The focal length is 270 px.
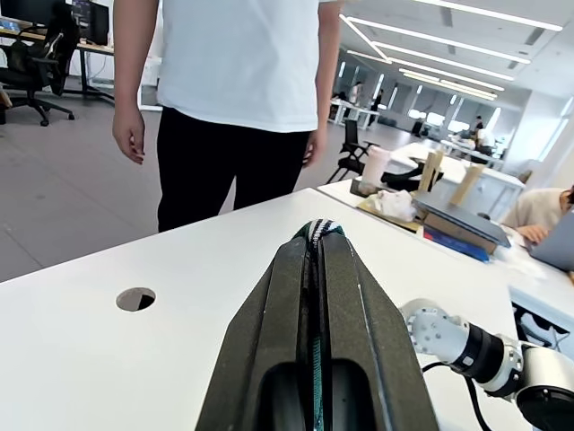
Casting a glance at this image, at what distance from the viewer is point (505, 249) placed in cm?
114.2

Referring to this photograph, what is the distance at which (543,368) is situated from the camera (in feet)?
0.982

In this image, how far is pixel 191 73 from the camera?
625 millimetres

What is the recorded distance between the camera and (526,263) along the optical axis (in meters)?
1.067

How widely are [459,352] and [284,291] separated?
1.129 ft

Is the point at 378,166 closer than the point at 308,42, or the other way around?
the point at 308,42

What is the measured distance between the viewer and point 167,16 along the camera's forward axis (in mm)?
601

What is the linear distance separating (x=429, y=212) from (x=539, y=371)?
2.649 ft

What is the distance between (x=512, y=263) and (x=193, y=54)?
4.038 ft

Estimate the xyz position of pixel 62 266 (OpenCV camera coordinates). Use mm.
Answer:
(-367, 54, 427)

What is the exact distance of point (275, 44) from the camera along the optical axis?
641mm

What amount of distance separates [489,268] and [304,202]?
2.103 feet

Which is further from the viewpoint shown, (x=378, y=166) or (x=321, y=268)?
(x=378, y=166)

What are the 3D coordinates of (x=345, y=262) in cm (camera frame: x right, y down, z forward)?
(1.4, 0.8, 7.4)

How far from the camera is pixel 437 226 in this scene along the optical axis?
1031 mm

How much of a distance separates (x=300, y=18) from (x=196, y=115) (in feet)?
1.119

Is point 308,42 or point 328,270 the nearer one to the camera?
point 328,270

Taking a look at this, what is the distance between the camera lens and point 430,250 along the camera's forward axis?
87.9 centimetres

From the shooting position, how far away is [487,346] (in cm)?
31.9

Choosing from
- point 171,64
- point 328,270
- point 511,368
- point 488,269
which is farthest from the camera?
point 488,269

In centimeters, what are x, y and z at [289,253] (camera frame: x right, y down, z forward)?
(-0.2, 0.7, 8.1)

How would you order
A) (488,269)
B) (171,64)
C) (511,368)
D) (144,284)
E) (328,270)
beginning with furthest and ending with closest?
1. (488,269)
2. (171,64)
3. (144,284)
4. (511,368)
5. (328,270)

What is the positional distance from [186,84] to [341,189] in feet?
2.374
